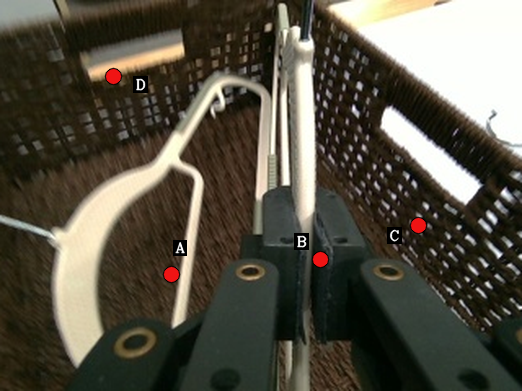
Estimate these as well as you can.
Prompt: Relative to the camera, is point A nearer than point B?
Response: nope

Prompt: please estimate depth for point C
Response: It's 0.245 meters away.

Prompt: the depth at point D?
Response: It's about 0.275 meters away.

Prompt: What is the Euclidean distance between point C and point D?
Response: It comes to 0.254 meters.

